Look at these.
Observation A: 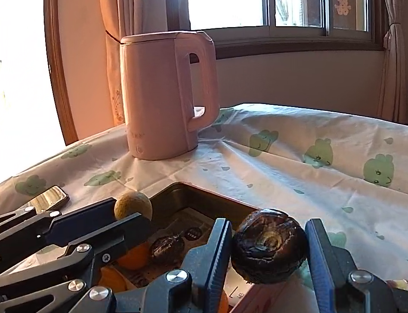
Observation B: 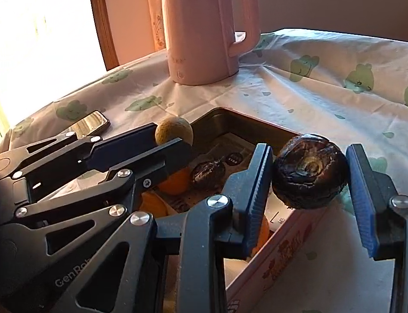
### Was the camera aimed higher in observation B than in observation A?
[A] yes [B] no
B

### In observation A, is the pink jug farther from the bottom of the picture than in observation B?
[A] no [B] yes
A

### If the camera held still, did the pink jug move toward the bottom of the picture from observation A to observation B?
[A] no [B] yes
A

